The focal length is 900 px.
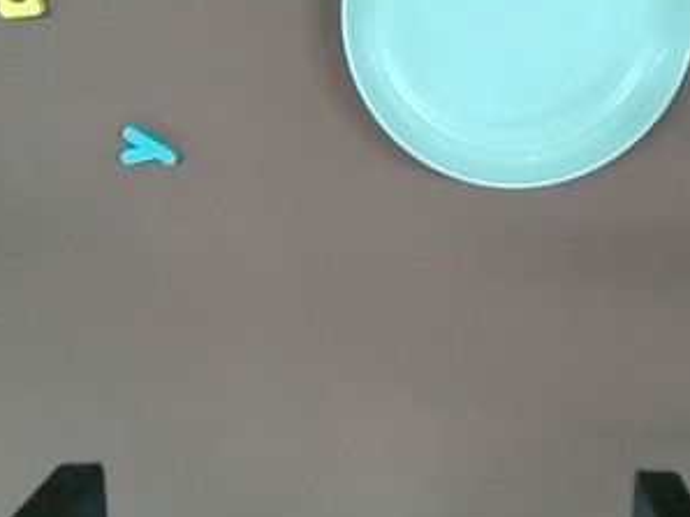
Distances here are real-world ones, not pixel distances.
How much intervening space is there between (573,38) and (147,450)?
39.5cm

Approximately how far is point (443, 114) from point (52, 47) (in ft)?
0.761

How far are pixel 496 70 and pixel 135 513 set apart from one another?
39.9 centimetres

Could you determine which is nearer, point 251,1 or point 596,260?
point 251,1

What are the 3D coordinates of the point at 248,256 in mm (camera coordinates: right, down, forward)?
(-59, -3, 577)

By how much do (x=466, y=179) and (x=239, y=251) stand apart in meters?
0.153

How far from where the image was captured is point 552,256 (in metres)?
0.562

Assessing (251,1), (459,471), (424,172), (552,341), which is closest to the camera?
(251,1)

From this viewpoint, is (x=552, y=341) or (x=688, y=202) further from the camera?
(x=552, y=341)

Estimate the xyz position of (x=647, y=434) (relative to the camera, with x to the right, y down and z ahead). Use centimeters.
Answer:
(20.7, 12.0, 61.1)

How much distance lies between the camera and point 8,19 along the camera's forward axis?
20.71 inches

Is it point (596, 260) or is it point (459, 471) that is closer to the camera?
point (596, 260)

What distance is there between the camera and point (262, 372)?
2.004 ft

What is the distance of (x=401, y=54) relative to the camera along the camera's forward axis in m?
0.509

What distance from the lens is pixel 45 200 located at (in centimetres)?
57.1

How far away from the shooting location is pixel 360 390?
61.2 cm

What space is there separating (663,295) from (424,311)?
155 millimetres

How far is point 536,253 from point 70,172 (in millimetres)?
292

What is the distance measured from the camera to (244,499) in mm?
654

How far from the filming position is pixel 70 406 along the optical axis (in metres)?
0.632

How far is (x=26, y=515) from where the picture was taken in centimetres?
14.1

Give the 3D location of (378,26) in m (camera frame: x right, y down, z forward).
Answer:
(0.019, -0.132, 0.499)

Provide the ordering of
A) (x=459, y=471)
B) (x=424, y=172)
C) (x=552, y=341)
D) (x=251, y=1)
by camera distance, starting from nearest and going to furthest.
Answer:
(x=251, y=1) < (x=424, y=172) < (x=552, y=341) < (x=459, y=471)
